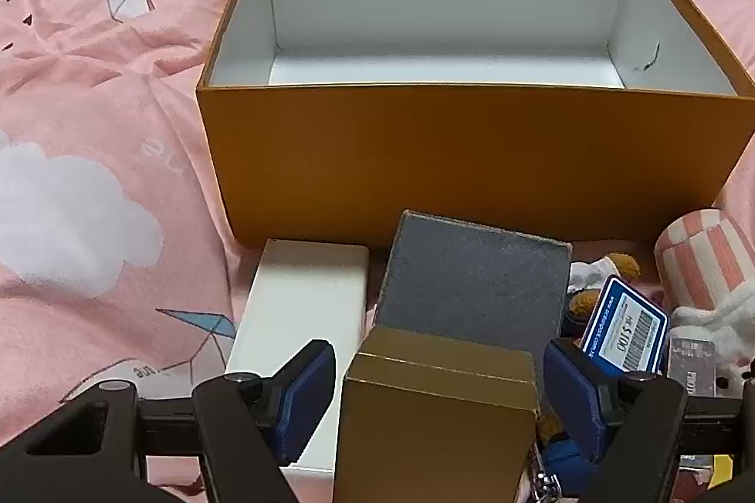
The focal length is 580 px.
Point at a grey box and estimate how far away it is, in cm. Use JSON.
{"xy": [476, 285], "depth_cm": 22.9}
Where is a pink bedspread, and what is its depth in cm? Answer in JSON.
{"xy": [13, 177], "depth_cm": 22.0}
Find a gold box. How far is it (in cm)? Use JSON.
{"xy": [438, 416], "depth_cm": 16.3}
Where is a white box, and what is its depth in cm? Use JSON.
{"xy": [302, 317], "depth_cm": 28.1}
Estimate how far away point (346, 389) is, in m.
0.165
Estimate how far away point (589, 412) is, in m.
0.107
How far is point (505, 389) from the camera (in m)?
0.168
